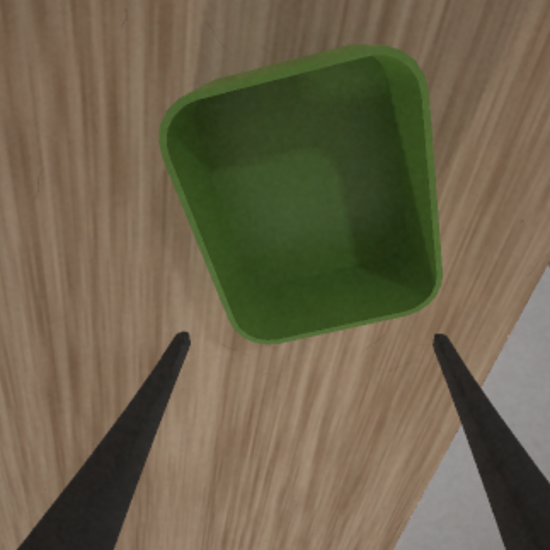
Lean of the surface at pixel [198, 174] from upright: 0°
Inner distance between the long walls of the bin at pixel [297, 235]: 7.4 centimetres
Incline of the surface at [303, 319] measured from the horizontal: 90°
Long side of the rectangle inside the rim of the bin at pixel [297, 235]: 8.6 centimetres
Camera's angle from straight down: 30°
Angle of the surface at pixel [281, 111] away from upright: 90°
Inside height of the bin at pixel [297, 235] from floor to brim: 4.1 centimetres
